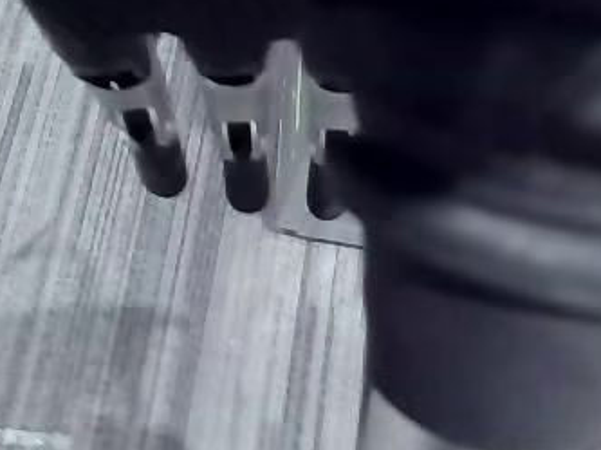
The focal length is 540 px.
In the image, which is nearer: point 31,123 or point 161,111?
point 161,111

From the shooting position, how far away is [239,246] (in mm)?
598

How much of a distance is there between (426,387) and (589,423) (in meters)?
0.018

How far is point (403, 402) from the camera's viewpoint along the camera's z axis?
0.065m

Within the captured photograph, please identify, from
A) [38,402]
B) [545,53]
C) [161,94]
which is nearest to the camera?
[545,53]

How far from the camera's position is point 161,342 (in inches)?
21.79

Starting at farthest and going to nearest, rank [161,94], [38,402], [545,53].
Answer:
[38,402] > [161,94] > [545,53]

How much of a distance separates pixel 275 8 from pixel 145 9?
0.056ft

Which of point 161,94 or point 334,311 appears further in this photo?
point 334,311

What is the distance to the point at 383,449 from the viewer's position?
70mm

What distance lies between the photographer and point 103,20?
7.3 cm

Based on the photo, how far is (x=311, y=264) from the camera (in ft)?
1.984

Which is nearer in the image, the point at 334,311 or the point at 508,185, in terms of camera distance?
the point at 508,185

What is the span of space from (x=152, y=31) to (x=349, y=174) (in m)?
0.034

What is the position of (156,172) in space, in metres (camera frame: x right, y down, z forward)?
(-0.043, -0.015, 0.165)

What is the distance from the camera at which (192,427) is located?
0.534 meters

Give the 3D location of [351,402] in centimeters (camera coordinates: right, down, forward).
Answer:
(5.4, 19.1, 56.6)

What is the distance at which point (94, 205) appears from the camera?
0.585 meters

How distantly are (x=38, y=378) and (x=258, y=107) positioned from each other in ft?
1.613

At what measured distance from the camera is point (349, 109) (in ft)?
0.366

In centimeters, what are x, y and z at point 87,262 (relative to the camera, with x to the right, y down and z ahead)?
(-22.0, 4.0, 56.6)

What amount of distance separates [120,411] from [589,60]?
560mm

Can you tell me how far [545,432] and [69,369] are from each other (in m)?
0.551
